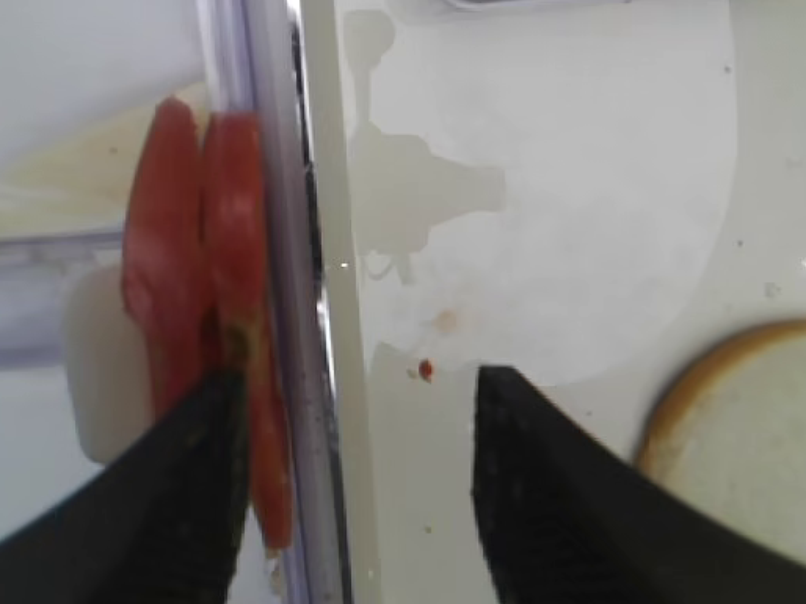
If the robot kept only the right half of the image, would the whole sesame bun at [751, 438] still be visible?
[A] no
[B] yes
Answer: [B] yes
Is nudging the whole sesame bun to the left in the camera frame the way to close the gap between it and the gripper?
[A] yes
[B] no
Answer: [A] yes
